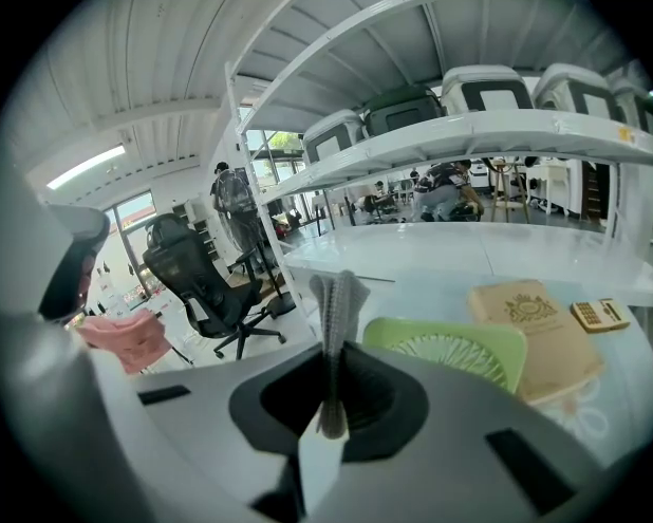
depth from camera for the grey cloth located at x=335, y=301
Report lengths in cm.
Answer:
10 centimeters from the camera.
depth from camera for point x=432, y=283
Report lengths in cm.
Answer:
36 centimeters from the camera.
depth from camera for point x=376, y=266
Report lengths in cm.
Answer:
53 centimeters from the camera.
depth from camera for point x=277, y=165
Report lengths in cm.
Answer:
437 centimeters from the camera.
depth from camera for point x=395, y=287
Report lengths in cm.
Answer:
40 centimeters from the camera.
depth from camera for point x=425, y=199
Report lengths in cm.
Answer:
190 centimeters from the camera.
